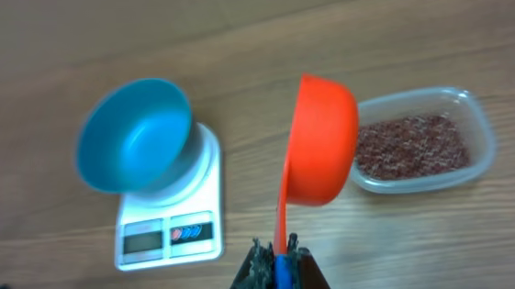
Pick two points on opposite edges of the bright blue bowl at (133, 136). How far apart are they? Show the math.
Actual span ≈ 16.7 cm
Edges: (86, 182), (179, 90)
Apparent span = sqrt((179 - 86)^2 + (182 - 90)^2) = 131 px
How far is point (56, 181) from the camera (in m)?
0.51
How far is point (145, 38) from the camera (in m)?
0.60
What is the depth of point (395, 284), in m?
0.34
